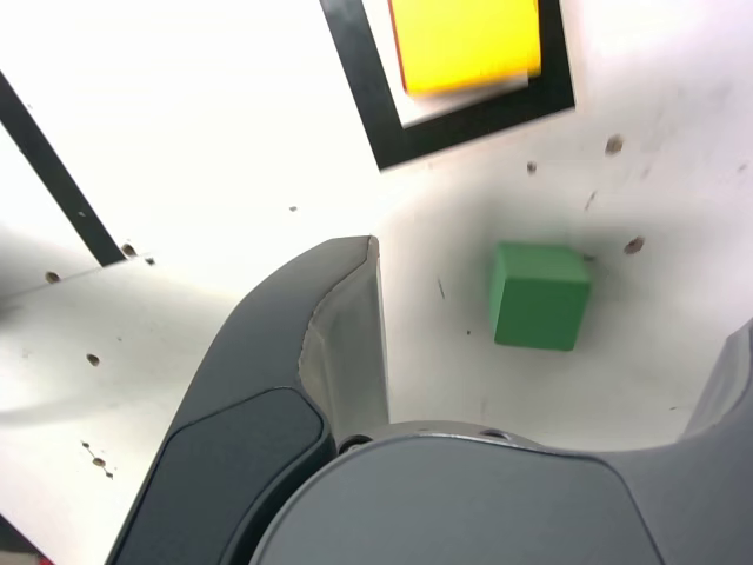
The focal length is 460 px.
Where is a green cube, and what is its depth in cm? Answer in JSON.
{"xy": [539, 293], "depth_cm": 21.4}
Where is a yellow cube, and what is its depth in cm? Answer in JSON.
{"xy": [466, 44], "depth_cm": 16.9}
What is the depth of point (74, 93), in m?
0.24
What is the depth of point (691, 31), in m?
0.19
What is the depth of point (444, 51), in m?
0.17
